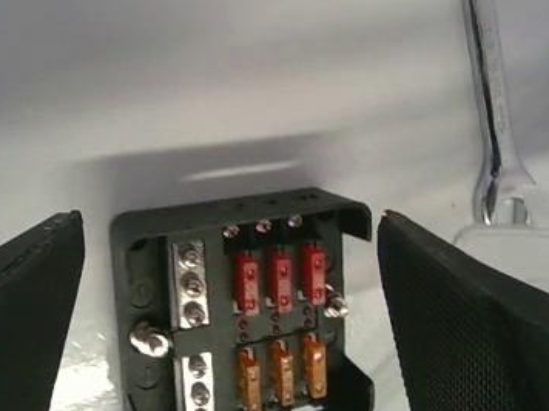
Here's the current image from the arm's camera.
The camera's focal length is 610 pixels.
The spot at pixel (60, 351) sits 135 mm from the camera.
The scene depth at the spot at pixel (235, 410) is 220 mm.
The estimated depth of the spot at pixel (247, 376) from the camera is 213 mm.
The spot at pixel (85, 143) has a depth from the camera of 203 mm.
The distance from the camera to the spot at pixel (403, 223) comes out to 137 mm.
